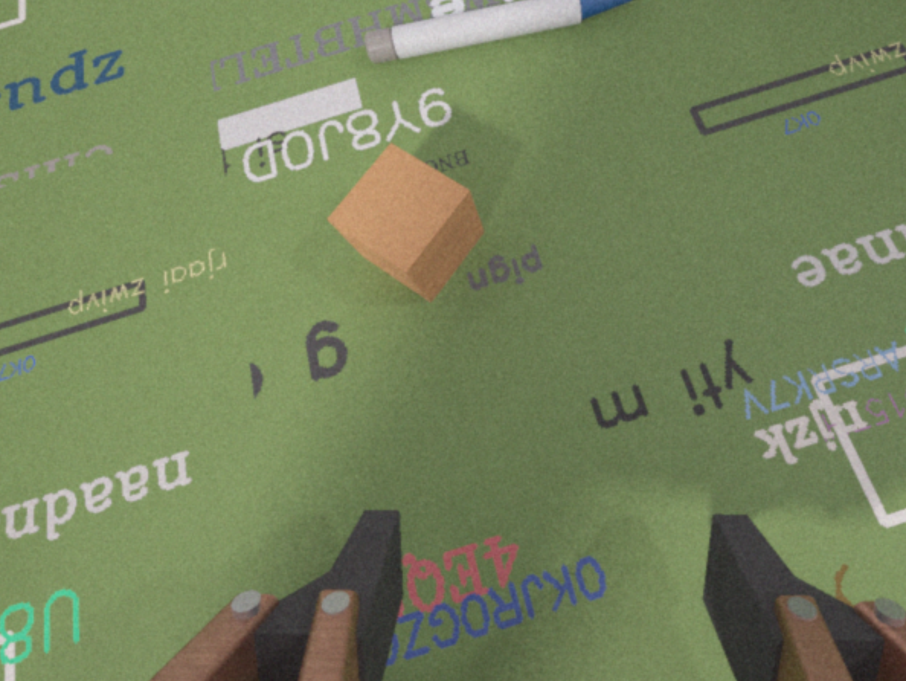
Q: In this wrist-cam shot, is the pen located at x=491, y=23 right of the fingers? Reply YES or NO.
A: NO
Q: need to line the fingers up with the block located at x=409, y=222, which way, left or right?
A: Left
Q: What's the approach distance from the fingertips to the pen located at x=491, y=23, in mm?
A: 103 mm
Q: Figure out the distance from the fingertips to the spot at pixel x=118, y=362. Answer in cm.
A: 14.8 cm
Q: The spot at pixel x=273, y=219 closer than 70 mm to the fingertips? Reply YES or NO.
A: NO
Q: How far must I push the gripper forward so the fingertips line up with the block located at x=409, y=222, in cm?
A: 4.3 cm
